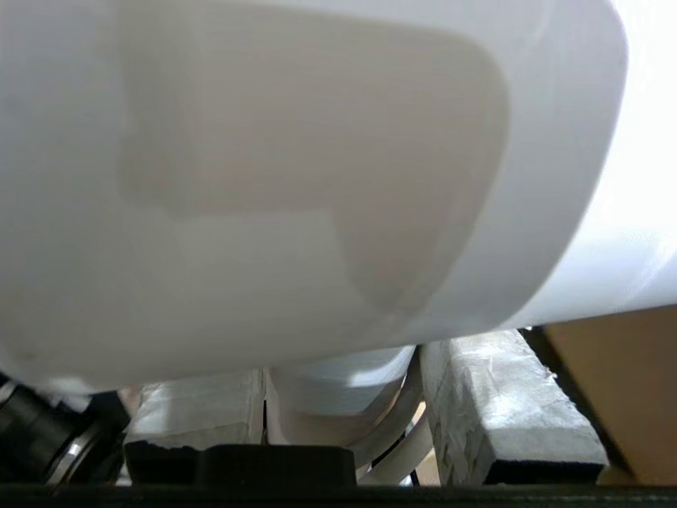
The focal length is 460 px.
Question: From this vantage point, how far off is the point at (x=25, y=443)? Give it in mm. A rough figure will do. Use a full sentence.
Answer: From the viewpoint of this photo, the point at (x=25, y=443) is 616 millimeters away.

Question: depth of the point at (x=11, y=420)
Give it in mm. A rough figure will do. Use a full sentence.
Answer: The image puts the point at (x=11, y=420) at a depth of 620 millimeters.

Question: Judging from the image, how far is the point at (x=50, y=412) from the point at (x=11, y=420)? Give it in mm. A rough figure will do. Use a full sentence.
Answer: The distance from the point at (x=50, y=412) to the point at (x=11, y=420) is 61 millimeters.

